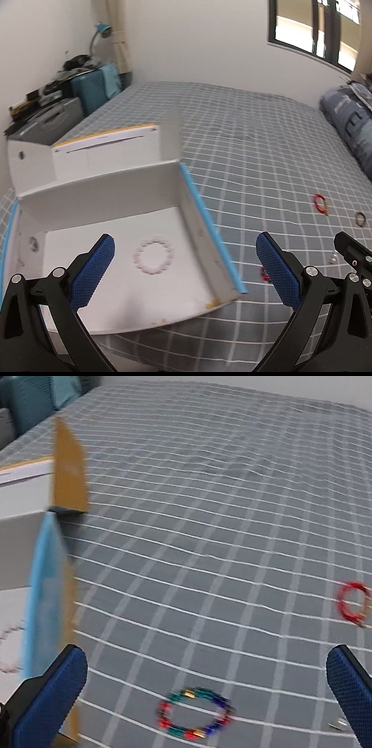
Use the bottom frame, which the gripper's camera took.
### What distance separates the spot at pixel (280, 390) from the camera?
38.8 inches

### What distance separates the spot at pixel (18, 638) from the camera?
13.0 inches

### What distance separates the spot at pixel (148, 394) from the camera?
40.2 inches

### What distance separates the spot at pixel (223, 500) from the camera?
22.0 inches

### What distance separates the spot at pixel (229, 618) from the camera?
13.9 inches

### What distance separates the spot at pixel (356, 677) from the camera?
3.1 inches

